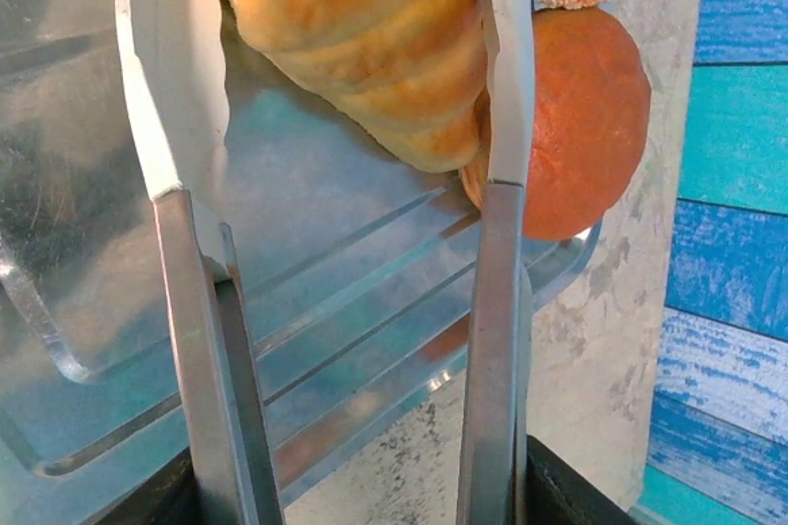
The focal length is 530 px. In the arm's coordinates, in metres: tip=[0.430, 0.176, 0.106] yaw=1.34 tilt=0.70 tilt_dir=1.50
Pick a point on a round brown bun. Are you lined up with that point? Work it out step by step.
Round brown bun: pixel (591, 80)
Going straight down, the gripper lands at: (363, 461)
Gap right in the picture ≈ 0.148 m
Gap up in the picture ≈ 0.060 m
Picture right, in the arm's axes = (cos(yaw), sin(yaw)) = (cos(1.34), sin(1.34)) = (0.229, 0.973)
Picture up, in the arm's axes = (-sin(yaw), cos(yaw)) = (-0.973, 0.229)
Move = gap right · picture right + gap up · picture up = 0.148 · (0.229, 0.973) + 0.060 · (-0.973, 0.229) = (-0.024, 0.158) m
Target = tip + move = (0.430, 0.176) + (-0.024, 0.158) = (0.406, 0.334) m
Length of the move = √((-0.024)² + 0.158²) = 0.160 m
Lined up (within 0.02 m)? 0.160 ≥ 0.02, so no
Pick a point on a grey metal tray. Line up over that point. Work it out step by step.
Grey metal tray: pixel (53, 413)
Going straight down, the gripper lands at: (363, 461)
Gap right in the picture ≈ -0.038 m
Gap up in the picture ≈ -0.024 m, ignoring height (the point only appears above the landing spot because of the viewpoint)
Picture right, in the arm's axes = (cos(yaw), sin(yaw)) = (cos(1.34), sin(1.34)) = (0.229, 0.973)
Picture up, in the arm's axes = (-sin(yaw), cos(yaw)) = (-0.973, 0.229)
Move = gap right · picture right + gap up · picture up = -0.038 · (0.229, 0.973) + (-0.024) · (-0.973, 0.229) = (0.015, -0.042) m
Target = tip + move = (0.430, 0.176) + (0.015, -0.042) = (0.445, 0.134) m
Length of the move = √(0.015² + (-0.042)²) = 0.045 m
Lined up to begin with (within 0.02 m)? 0.045 ≥ 0.02, so no
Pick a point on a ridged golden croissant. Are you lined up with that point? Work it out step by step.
Ridged golden croissant: pixel (380, 37)
Going straight down, the gripper lands at: (363, 461)
Gap right in the picture ≈ 0.050 m
Gap up in the picture ≈ 0.073 m
Picture right, in the arm's axes = (cos(yaw), sin(yaw)) = (cos(1.34), sin(1.34)) = (0.229, 0.973)
Picture up, in the arm's axes = (-sin(yaw), cos(yaw)) = (-0.973, 0.229)
Move = gap right · picture right + gap up · picture up = 0.050 · (0.229, 0.973) + 0.073 · (-0.973, 0.229) = (-0.060, 0.065) m
Target = tip + move = (0.430, 0.176) + (-0.060, 0.065) = (0.370, 0.241) m
Length of the move = √((-0.060)² + 0.065²) = 0.088 m
Lined up (within 0.02 m)? 0.088 ≥ 0.02, so no
